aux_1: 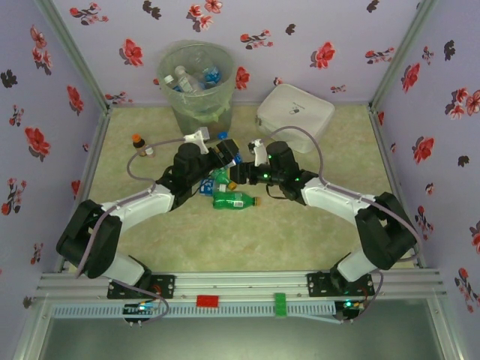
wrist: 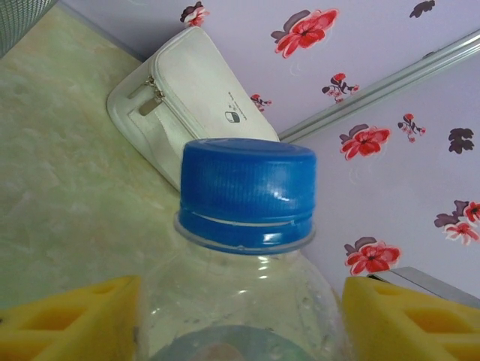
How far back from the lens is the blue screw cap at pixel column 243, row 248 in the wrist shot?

7.5 cm.

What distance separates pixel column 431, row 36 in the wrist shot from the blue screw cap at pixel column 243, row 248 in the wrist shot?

73.1 cm.

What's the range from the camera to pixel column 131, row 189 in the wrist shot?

34.0 cm.

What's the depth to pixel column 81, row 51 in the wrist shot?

36.0 cm.

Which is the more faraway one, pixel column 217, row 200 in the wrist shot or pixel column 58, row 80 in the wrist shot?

Pixel column 58, row 80 in the wrist shot.

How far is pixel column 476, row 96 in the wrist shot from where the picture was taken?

61.5 cm.

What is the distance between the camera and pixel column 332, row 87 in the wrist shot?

68.4 cm.

